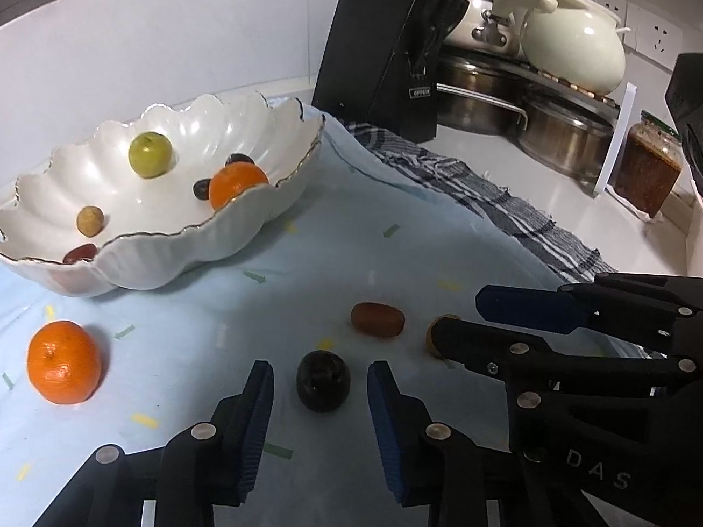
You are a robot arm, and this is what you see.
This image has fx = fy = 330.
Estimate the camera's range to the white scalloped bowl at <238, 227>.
~17.0 centimetres.
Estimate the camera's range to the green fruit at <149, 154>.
~27.7 centimetres.
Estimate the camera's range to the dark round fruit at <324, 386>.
~13.7 centimetres.
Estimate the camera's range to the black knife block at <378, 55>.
~29.9 centimetres.
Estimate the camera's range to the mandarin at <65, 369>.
~12.6 centimetres.
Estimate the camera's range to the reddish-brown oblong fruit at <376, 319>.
~17.1 centimetres.
